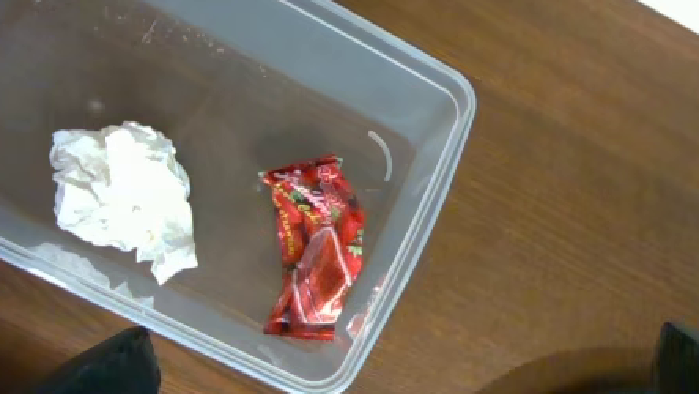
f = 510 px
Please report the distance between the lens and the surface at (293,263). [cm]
33.2
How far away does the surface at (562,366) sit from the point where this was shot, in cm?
35.1
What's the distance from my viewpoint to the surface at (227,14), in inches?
13.4
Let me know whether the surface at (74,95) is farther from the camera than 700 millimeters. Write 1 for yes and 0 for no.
0
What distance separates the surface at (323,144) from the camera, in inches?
14.5
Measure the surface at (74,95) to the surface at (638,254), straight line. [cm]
42.0
